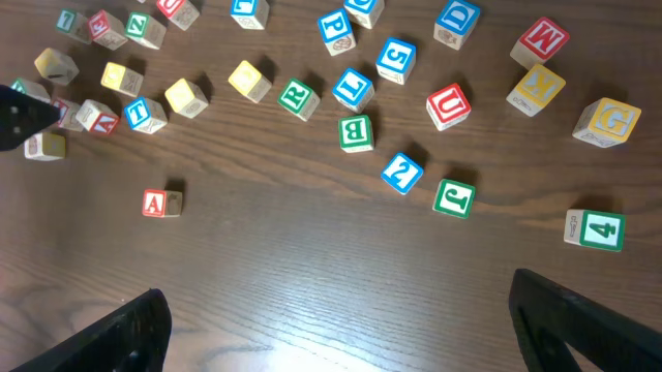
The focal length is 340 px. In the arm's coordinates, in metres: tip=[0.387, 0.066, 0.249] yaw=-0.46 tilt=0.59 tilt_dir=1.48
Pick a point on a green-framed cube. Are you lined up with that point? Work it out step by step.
Green-framed cube: at (456, 192)
Spot straight below the gripper: (387, 248)
Offset right in the image ≈ 0.064 m
Offset up in the image ≈ 0.053 m
Image right, in the arm's axes = (cos(yaw), sin(yaw)) = (cos(-0.46), sin(-0.46)) = (0.896, -0.444)
Image up, in the arm's axes = (-sin(yaw), cos(yaw)) = (0.444, 0.896)
Move = offset right * image right + offset up * image up = 0.064 * (0.896, -0.444) + 0.053 * (0.444, 0.896) = (0.081, 0.019) m
Target = tip + move = (0.387, 0.066) + (0.081, 0.019) = (0.468, 0.085) m
Distance to move = sqrt(0.081^2 + 0.019^2) = 0.083 m
Lined up (within 0.02 m)? 0.083 >= 0.02, so no
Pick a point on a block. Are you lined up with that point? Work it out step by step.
Block: at (541, 41)
Spot straight below the gripper: (387, 248)
Offset right in the image ≈ 0.139 m
Offset up in the image ≈ 0.185 m
Image right, in the arm's axes = (cos(yaw), sin(yaw)) = (cos(-0.46), sin(-0.46)) = (0.896, -0.444)
Image up, in the arm's axes = (-sin(yaw), cos(yaw)) = (0.444, 0.896)
Move = offset right * image right + offset up * image up = 0.139 * (0.896, -0.444) + 0.185 * (0.444, 0.896) = (0.207, 0.104) m
Target = tip + move = (0.387, 0.066) + (0.207, 0.104) = (0.594, 0.170) m
Distance to move = sqrt(0.207^2 + 0.104^2) = 0.232 m
Lined up (within 0.02 m)? 0.232 >= 0.02, so no
